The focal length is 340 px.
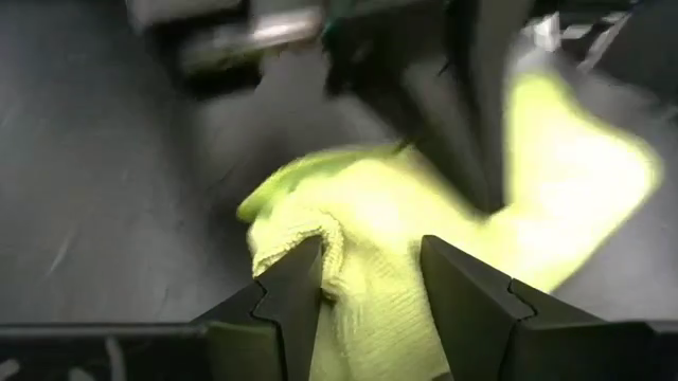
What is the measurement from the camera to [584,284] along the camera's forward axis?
16.0 cm

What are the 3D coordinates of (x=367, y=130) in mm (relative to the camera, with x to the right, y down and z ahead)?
(14, -35, 190)

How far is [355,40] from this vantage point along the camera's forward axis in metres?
0.118

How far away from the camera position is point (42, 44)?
0.197m

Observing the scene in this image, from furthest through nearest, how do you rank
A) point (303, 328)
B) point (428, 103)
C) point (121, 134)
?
1. point (121, 134)
2. point (428, 103)
3. point (303, 328)

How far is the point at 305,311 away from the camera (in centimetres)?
7.8

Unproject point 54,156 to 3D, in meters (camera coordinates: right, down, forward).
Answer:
(-0.120, -0.016, 0.142)

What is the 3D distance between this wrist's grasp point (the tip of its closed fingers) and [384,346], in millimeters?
31

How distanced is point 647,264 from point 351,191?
16.4cm

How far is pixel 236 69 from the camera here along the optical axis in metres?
0.127

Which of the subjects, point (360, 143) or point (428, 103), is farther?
point (360, 143)

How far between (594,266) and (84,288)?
216 mm

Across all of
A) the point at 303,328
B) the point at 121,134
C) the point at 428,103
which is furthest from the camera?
the point at 121,134

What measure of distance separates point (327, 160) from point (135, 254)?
79 mm

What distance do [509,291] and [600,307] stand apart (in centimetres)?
12.1

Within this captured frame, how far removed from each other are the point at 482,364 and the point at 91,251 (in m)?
0.124

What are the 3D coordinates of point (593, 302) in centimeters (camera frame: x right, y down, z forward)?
(11.4, 4.9, 15.3)

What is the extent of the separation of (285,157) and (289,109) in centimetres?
3.9

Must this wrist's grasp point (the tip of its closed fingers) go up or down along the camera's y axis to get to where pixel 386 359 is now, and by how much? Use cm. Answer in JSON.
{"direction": "down", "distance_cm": 3.5}

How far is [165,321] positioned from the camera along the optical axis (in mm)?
104

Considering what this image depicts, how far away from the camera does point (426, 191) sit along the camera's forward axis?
0.439 ft

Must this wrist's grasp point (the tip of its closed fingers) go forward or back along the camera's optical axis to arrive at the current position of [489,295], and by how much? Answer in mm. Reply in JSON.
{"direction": "back", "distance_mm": 42}

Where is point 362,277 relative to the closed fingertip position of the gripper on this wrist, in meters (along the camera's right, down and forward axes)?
(-0.003, 0.010, 0.010)

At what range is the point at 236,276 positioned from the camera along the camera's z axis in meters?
0.120

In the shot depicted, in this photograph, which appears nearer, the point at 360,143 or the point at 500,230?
the point at 500,230

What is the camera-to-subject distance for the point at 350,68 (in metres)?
0.128

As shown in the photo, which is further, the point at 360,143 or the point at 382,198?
the point at 360,143
